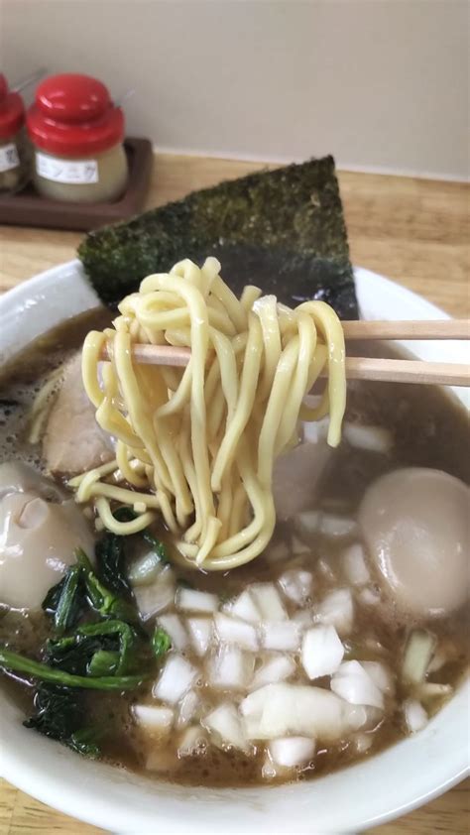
Operator: Report the longest visible dimension of the condiment jar at pixel (76, 141). Tell me briefly.
Robot: At full length, the condiment jar at pixel (76, 141) measures close to 7.8 cm.
Operator: Set the gripper width for the red jar cap at pixel (74, 116): how wide is it? Tell me briefly.
Robot: The true width of the red jar cap at pixel (74, 116) is 5.6 cm.
Operator: Find the depth of the red jar cap at pixel (74, 116). Tell me briefly.
Robot: The red jar cap at pixel (74, 116) has a depth from the camera of 61.2 cm.
